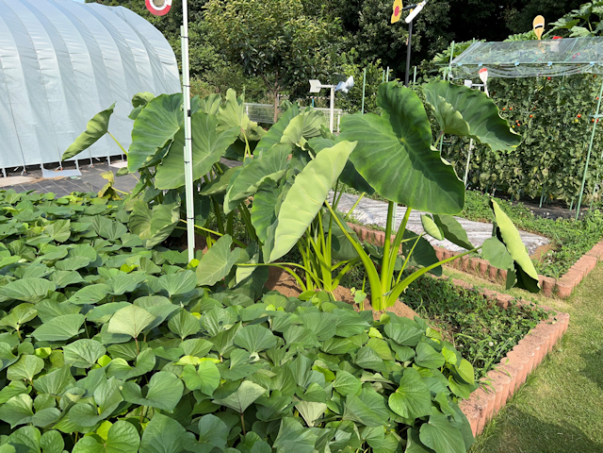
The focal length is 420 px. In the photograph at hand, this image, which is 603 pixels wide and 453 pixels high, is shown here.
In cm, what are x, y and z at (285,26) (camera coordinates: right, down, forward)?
(-43, -547, 1147)

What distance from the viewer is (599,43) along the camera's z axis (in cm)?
435

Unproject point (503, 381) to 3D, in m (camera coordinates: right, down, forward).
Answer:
(0.92, 0.71, 1.90)

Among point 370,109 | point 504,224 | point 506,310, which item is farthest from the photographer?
point 370,109

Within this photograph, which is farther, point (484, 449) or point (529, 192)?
point (529, 192)

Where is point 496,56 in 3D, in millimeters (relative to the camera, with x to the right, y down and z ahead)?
(2348, -2052, 5039)

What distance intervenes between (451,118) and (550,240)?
2783 mm

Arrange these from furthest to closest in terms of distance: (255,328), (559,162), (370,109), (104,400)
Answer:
1. (370,109)
2. (559,162)
3. (255,328)
4. (104,400)

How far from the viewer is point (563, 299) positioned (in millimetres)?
2959

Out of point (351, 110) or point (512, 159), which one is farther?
point (351, 110)

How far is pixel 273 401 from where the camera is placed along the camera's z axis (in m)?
1.08

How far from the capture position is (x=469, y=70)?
5.36m

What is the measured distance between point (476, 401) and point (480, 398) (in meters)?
0.03

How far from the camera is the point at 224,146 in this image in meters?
2.28

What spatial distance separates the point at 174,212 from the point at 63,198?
1328mm

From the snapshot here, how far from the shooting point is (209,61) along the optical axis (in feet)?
67.9

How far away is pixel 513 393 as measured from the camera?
1.99m

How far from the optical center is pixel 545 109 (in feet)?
16.0

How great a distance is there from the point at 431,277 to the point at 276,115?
9766 mm

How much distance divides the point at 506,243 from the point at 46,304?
6.05 feet

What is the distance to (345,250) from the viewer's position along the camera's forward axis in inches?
98.8

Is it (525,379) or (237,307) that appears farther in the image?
(525,379)

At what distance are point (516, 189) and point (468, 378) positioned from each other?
174 inches
